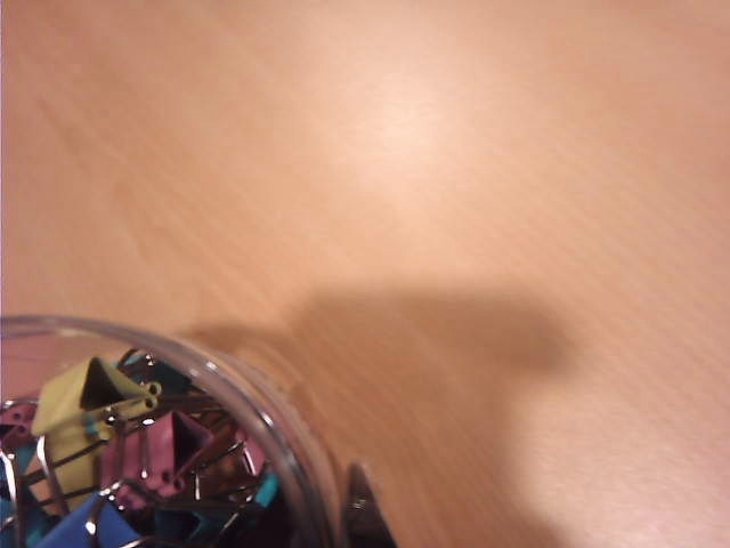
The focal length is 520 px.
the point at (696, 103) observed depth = 14.7 cm
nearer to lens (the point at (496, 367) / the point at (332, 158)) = the point at (496, 367)
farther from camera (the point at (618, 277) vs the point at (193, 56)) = the point at (193, 56)
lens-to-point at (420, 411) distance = 14.4 cm
